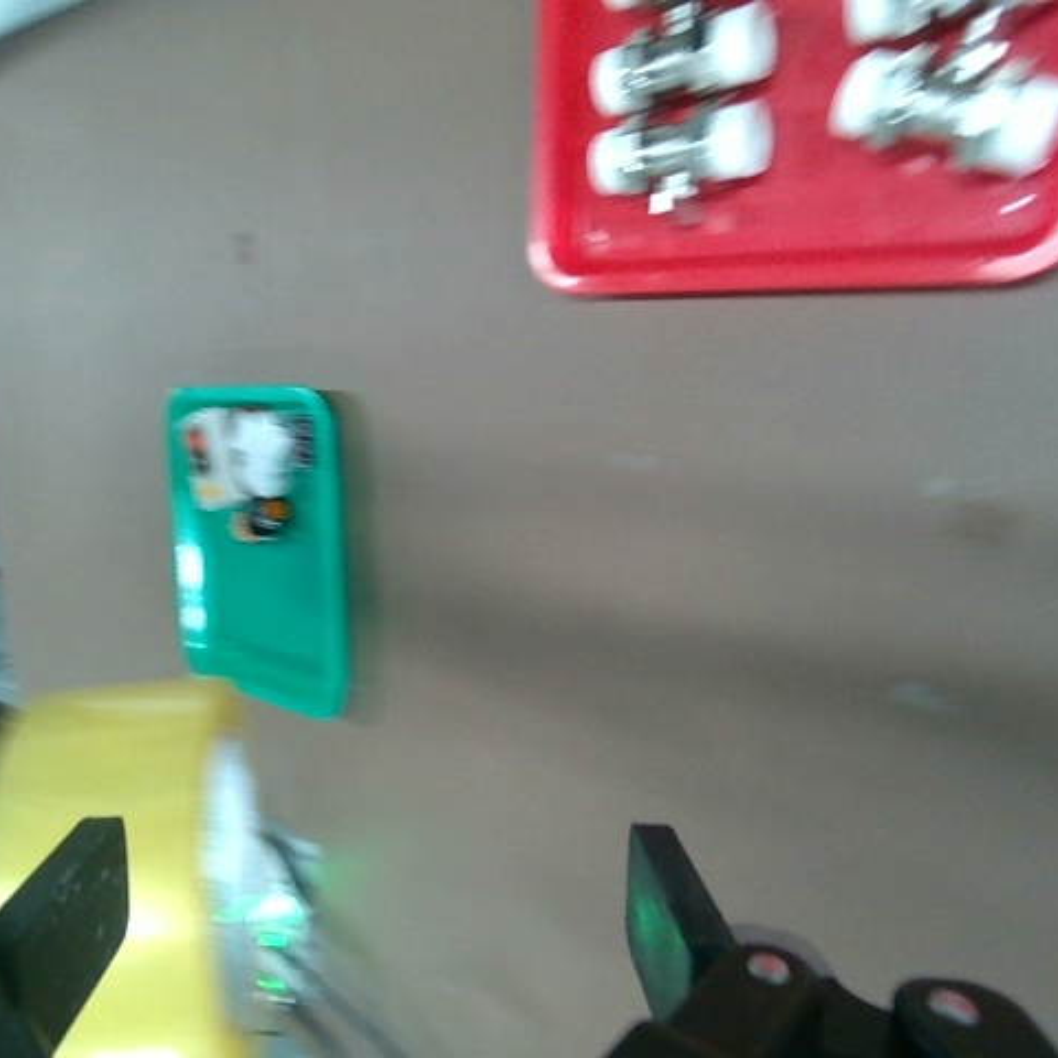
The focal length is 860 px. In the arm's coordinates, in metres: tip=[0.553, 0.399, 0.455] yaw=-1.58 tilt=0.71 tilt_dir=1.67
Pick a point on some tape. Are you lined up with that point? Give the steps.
Tape: pixel (162, 794)
Spot straight below the gripper: (917, 516)
Error right in the image ≈ -0.065 m
Error up in the image ≈ -0.008 m
Image right, in the arm's axes = (cos(yaw), sin(yaw)) = (cos(-1.58), sin(-1.58)) = (-0.009, -1.000)
Image up, in the arm's axes = (-sin(yaw), cos(yaw)) = (1.000, -0.009)
Move = error right * image right + error up * image up = -0.065 * (-0.009, -1.000) + (-0.008) * (1.000, -0.009) = (-0.007, 0.065) m
New position = tip + move = (0.553, 0.399) + (-0.007, 0.065) = (0.546, 0.464) m
Length of the move = sqrt((-0.007)^2 + 0.065^2) = 0.065 m
Lined up (within 0.02 m)? 0.065 >= 0.02, so no
